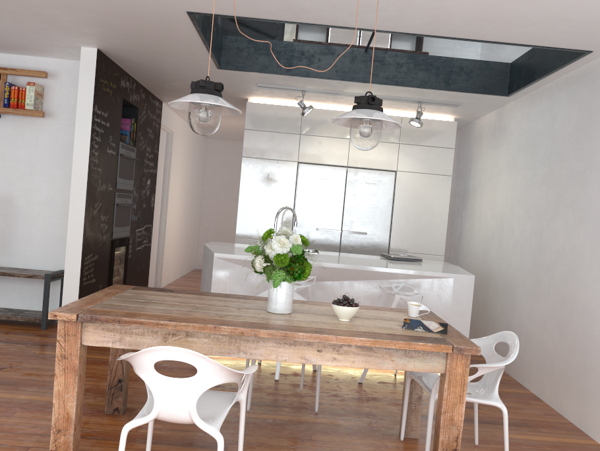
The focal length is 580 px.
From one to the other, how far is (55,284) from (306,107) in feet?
9.85

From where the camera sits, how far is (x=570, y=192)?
4.26 metres

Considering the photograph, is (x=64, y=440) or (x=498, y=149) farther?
(x=498, y=149)

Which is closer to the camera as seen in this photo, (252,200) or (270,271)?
(270,271)

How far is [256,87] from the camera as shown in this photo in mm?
6092

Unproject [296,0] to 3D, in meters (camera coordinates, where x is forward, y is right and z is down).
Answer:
(3.49, -0.02, -1.33)

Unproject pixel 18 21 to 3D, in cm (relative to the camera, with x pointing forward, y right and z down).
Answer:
(448, -213, -154)

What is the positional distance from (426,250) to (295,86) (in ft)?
7.81

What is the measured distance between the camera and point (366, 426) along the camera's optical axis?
3.53 metres

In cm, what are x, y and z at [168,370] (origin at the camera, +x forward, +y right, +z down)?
(437, -98, 108)

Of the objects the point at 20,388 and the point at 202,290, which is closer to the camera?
the point at 20,388

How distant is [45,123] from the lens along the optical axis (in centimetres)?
563

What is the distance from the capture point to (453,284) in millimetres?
4743

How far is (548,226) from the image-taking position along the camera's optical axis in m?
4.57

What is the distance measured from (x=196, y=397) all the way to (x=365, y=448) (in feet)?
4.32

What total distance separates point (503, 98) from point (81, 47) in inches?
151

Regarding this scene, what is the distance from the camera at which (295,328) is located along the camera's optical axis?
2.64 m

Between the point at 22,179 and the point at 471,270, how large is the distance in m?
4.72

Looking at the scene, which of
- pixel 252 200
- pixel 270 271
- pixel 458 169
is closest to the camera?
pixel 270 271

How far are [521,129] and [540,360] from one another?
210 cm

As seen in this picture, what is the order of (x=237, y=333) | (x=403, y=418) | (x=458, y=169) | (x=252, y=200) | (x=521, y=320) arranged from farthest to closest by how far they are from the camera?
(x=458, y=169) > (x=252, y=200) > (x=521, y=320) > (x=403, y=418) > (x=237, y=333)

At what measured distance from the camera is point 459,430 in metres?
2.61

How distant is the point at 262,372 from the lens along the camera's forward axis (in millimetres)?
4531
